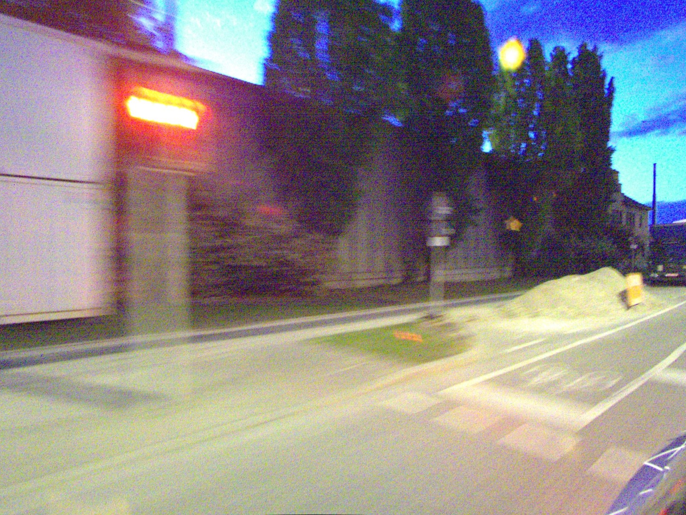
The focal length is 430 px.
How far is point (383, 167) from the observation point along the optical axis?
69.6 feet

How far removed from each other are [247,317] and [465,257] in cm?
1907

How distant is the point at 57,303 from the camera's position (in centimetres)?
779

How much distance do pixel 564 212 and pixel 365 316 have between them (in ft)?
98.5

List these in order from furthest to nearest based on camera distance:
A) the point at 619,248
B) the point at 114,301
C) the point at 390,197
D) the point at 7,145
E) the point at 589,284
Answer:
the point at 619,248, the point at 390,197, the point at 589,284, the point at 114,301, the point at 7,145

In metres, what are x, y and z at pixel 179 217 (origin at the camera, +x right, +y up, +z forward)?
(-4.72, 1.11, 11.95)

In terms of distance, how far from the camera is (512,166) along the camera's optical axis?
26833 millimetres

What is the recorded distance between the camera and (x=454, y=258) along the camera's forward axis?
25399 mm

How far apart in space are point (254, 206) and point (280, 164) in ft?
8.10

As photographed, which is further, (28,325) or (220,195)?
(220,195)

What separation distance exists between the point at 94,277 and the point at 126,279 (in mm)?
903

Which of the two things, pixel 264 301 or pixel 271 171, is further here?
pixel 271 171

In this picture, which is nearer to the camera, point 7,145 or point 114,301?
point 7,145

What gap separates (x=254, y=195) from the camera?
14.3m

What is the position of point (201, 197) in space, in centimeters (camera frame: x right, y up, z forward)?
(-417, 169, 1223)

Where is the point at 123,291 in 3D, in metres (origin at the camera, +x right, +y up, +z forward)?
(-6.93, -1.02, 13.01)

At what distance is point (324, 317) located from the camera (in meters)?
10.5

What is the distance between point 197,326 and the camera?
8.59 m

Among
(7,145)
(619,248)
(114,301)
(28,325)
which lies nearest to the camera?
(7,145)

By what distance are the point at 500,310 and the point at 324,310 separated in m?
5.05

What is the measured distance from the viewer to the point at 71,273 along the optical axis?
7944mm

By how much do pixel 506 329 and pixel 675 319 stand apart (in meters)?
4.63

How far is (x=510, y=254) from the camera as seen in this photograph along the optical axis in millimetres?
30046
